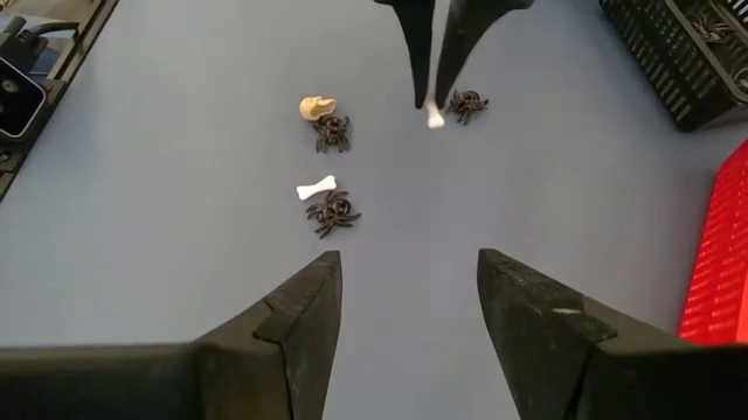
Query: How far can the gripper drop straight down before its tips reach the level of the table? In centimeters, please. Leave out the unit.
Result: 11.2
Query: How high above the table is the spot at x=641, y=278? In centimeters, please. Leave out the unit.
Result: 0.0
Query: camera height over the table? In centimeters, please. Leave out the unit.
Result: 22.0
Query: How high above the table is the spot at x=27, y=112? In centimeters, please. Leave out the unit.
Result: 1.7
